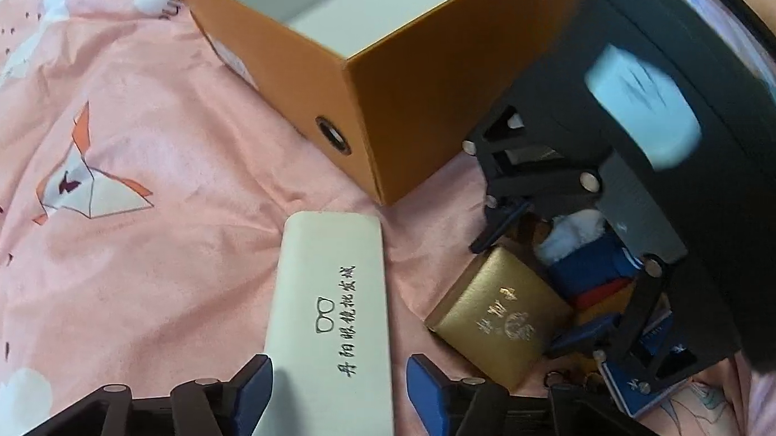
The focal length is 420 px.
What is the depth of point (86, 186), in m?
0.25
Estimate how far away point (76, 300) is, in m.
0.19
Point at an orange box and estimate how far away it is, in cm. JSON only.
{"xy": [451, 76], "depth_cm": 17.8}
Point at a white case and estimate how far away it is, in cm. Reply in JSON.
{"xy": [333, 338], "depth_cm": 18.9}
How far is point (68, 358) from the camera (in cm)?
17.6
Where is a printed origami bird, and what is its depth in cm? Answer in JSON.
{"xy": [82, 181], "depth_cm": 25.3}
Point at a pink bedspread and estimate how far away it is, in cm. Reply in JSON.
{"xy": [158, 126], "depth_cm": 25.9}
